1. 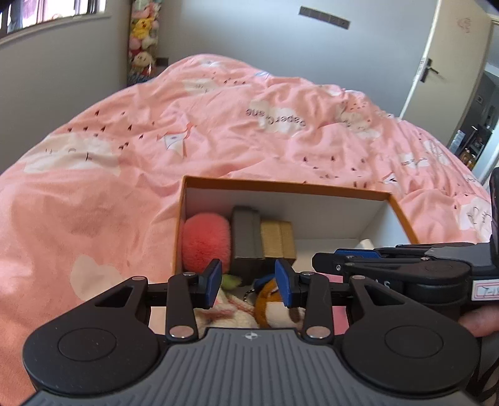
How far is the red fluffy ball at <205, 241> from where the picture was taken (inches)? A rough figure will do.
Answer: 10 in.
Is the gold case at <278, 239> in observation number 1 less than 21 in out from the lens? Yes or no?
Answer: Yes.
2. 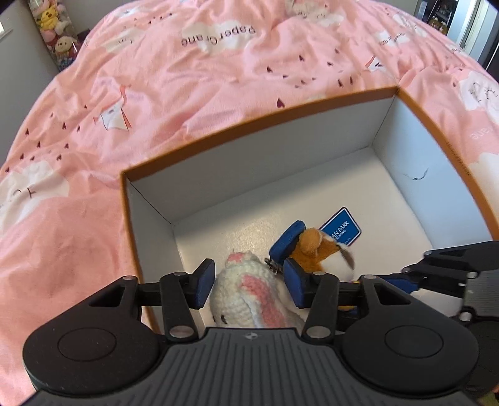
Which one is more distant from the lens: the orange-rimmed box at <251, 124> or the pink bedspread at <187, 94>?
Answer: The pink bedspread.
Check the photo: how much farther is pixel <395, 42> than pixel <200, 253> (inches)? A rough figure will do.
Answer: 8 in.
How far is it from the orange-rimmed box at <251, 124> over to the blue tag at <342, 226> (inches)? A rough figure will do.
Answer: 6 in.
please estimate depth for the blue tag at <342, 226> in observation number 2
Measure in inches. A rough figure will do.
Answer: 10 in.
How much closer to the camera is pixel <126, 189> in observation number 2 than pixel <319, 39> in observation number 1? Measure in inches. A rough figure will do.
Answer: 54 in.
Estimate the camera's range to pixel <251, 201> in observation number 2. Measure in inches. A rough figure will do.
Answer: 11 in.
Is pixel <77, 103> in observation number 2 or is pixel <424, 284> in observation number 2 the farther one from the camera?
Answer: Pixel <77, 103> in observation number 2.
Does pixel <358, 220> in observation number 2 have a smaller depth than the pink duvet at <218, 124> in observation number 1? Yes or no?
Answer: Yes.
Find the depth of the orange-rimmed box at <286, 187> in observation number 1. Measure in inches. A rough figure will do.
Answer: 11 in.
